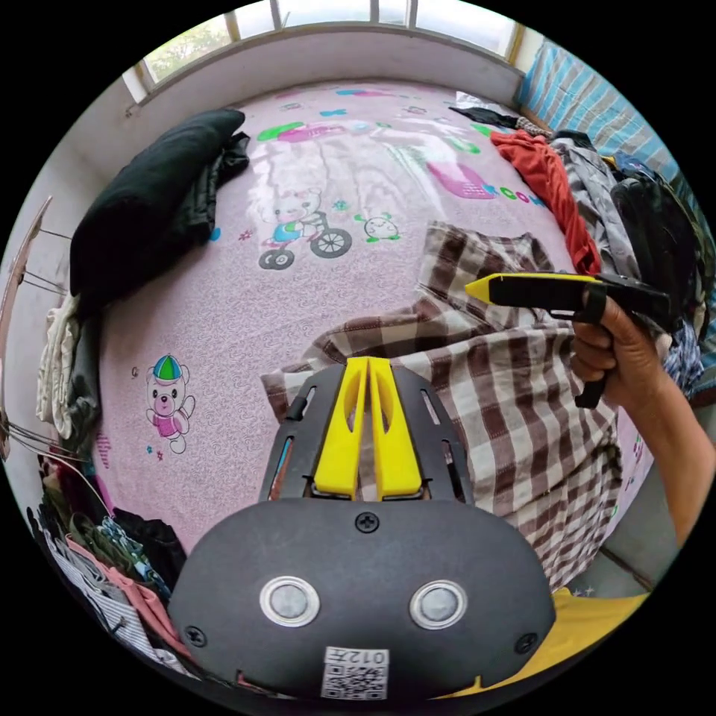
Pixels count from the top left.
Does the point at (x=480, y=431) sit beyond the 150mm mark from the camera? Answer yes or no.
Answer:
yes
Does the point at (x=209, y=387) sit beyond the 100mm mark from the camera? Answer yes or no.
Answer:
yes
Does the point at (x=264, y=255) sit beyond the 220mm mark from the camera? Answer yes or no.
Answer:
yes
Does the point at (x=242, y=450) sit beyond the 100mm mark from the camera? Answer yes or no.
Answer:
yes
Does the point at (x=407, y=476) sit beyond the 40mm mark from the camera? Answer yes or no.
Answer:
yes
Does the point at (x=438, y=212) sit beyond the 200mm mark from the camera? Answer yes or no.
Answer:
yes
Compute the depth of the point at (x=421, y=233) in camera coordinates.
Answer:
275mm
